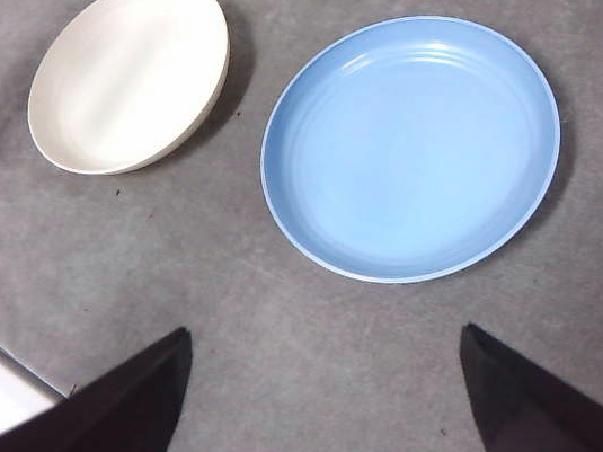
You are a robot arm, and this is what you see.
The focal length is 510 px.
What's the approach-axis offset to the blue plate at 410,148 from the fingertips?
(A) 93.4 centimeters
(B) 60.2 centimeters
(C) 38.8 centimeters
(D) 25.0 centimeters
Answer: (D) 25.0 centimeters
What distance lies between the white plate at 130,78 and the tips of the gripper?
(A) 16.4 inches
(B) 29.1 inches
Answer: (A) 16.4 inches
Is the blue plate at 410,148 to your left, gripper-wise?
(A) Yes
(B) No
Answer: (B) No
